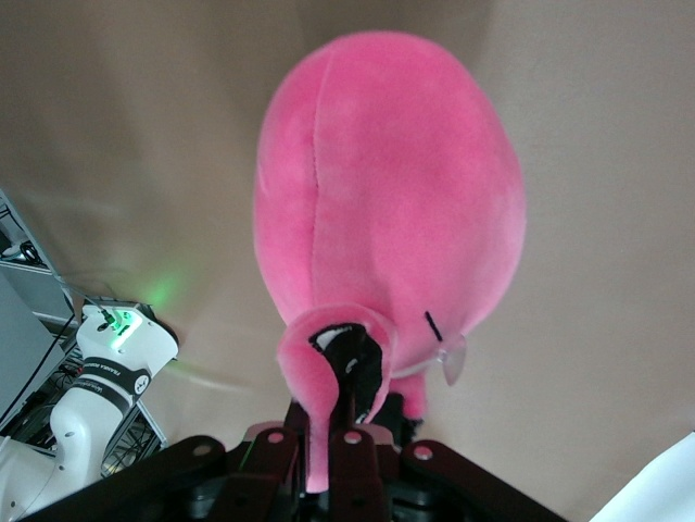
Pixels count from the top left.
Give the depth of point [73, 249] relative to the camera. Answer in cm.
Point [73, 249] has a depth from the camera of 79.3 cm.

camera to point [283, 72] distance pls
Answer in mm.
The depth of point [283, 72] is 451 mm.

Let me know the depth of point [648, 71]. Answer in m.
The estimated depth of point [648, 71] from the camera is 0.364 m.

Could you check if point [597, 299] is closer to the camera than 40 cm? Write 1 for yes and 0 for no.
0

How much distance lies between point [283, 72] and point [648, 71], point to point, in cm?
A straight line from point [283, 72] to point [648, 71] would be 34.5 cm long.

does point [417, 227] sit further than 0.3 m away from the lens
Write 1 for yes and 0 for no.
0

